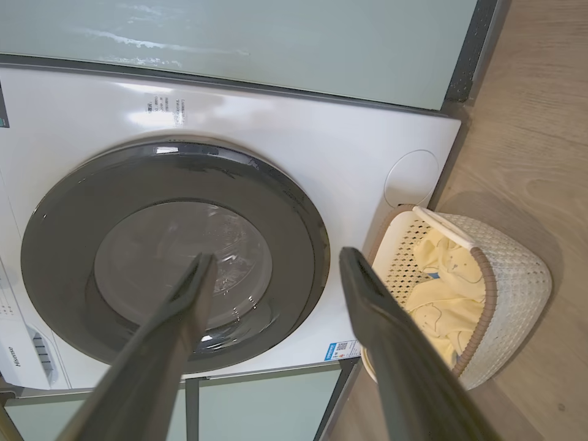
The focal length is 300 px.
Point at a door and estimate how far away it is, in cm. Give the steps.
Location: (73, 244)
Edges: (24, 235), (328, 274)
Apparent size = √((328 − 24)² + (274 − 235)²) = 306 px
True size ≈ 45.7 cm
Depth = focal length × true size ÷ apparent size = 300 × 45.7 ÷ 306 = 44.8 cm
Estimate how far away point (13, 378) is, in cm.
53.8
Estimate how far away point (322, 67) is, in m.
0.409
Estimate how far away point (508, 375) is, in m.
0.453
